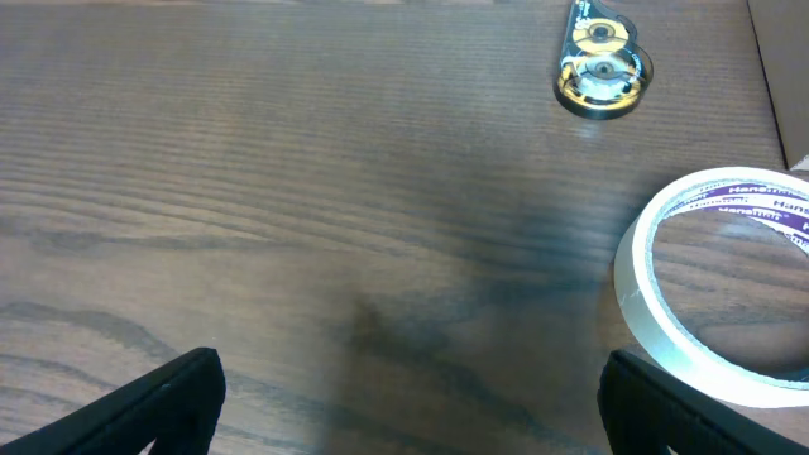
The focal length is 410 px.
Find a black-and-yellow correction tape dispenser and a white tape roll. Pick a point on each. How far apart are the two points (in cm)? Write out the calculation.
Black-and-yellow correction tape dispenser: pixel (604, 65), depth ≈ 21.4 cm
White tape roll: pixel (762, 195), depth ≈ 16.9 cm
Difference across the image ≈ 8.4 cm
Depth difference = 21.4 − 16.9 = 4.5 cm
Distance = √(difference across the image² + depth difference²) = √(8.4² + 4.5²) = 9.5 cm
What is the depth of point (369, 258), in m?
0.198
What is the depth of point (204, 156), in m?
0.240
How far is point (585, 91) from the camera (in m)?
0.212
